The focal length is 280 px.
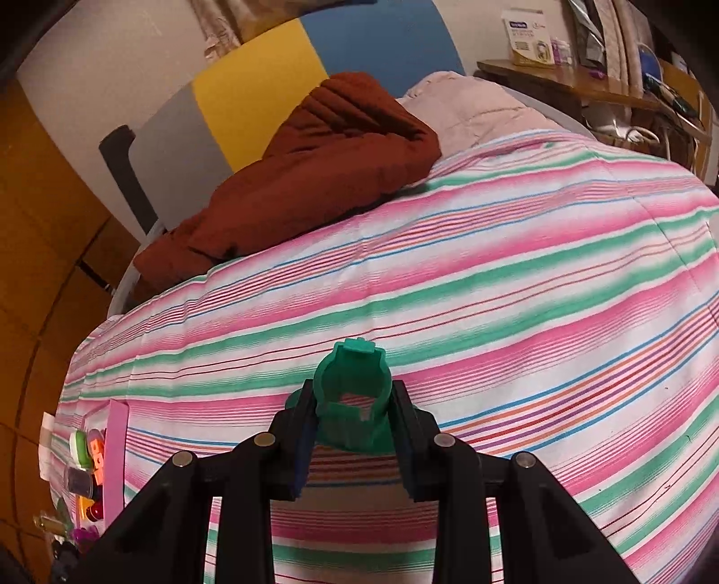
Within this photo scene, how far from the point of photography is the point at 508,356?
0.158m

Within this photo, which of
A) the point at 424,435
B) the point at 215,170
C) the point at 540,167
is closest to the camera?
the point at 424,435

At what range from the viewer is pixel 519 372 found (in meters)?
0.148

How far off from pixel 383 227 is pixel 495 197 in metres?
0.120

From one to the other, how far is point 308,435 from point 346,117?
1.240 feet

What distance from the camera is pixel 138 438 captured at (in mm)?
230

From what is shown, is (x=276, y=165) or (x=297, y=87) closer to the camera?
(x=276, y=165)

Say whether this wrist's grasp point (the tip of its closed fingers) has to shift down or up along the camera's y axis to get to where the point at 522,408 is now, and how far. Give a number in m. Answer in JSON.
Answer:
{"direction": "down", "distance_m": 0.020}

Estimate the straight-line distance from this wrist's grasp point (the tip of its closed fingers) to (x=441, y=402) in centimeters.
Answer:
6.5

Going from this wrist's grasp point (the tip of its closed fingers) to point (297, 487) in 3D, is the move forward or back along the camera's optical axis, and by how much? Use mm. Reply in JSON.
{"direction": "back", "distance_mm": 61}

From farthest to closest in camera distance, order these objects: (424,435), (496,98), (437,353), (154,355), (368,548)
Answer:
(496,98) → (154,355) → (437,353) → (368,548) → (424,435)

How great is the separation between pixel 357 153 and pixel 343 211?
65 millimetres

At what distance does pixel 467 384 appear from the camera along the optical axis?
6.28 inches

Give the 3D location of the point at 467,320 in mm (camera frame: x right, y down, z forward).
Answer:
(80, 4, 183)

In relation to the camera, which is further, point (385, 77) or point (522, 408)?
point (385, 77)

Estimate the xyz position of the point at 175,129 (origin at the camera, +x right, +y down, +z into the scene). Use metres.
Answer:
(-0.567, -0.586, 0.592)

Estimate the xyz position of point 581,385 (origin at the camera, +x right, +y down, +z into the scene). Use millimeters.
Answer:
(144, 45, 126)

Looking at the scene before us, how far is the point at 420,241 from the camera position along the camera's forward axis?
236 mm

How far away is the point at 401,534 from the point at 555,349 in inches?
5.92

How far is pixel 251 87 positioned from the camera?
535mm

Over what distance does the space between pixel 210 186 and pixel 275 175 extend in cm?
61.0

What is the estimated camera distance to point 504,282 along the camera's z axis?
18.5cm

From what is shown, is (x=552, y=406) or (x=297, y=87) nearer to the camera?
(x=552, y=406)

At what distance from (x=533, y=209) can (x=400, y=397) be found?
0.746 ft

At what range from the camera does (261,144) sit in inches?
25.88

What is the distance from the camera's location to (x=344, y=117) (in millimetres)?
309

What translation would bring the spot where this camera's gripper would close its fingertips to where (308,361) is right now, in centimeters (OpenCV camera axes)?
(-3.6, 0.1, 8.1)
